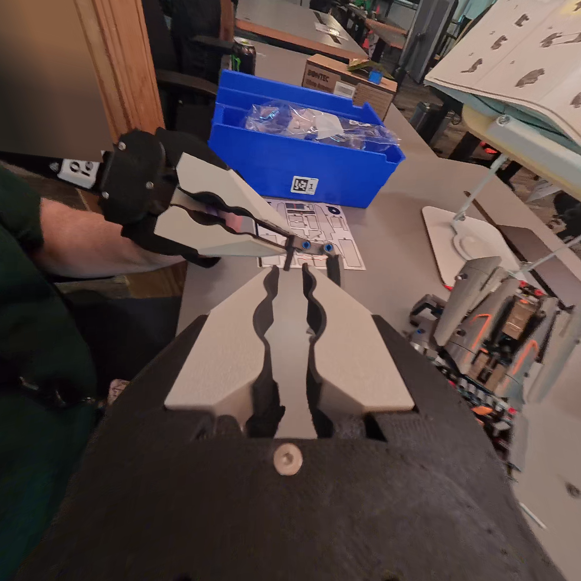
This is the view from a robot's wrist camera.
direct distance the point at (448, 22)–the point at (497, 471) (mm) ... 1773
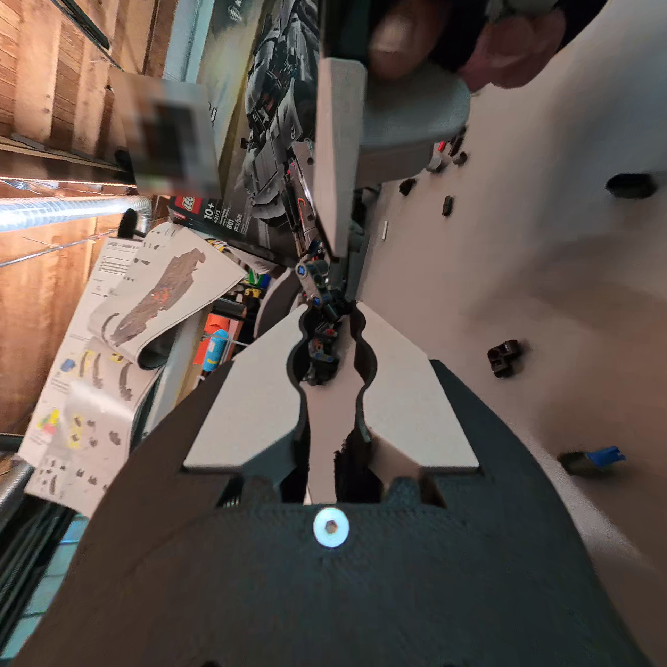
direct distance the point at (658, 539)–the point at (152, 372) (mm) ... 503
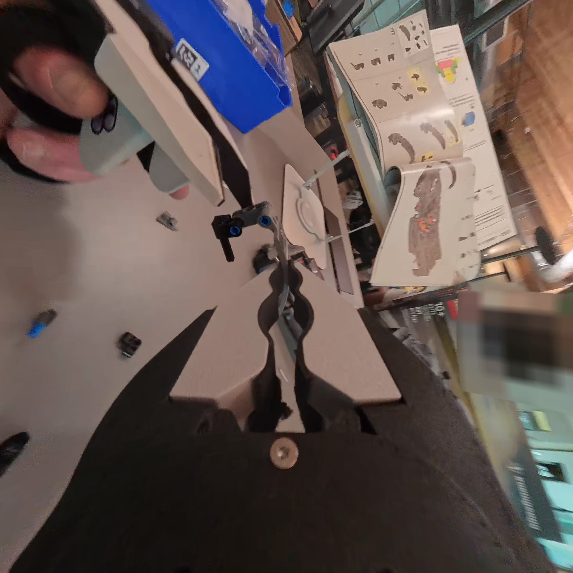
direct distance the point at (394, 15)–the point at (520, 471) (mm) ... 7635
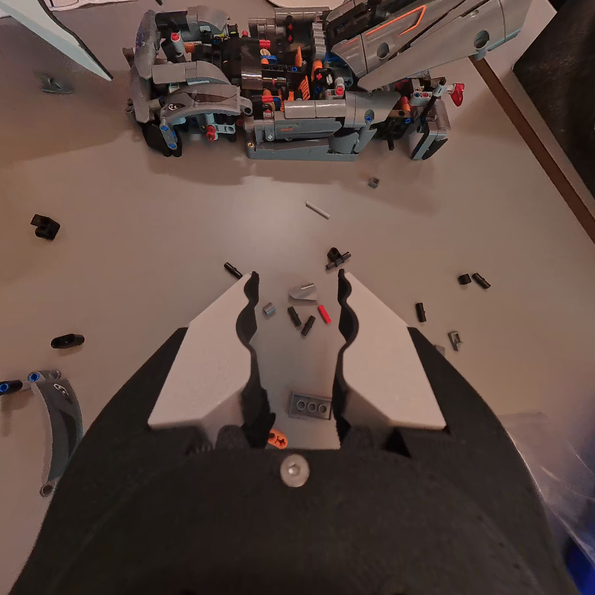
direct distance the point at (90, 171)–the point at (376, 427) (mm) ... 275
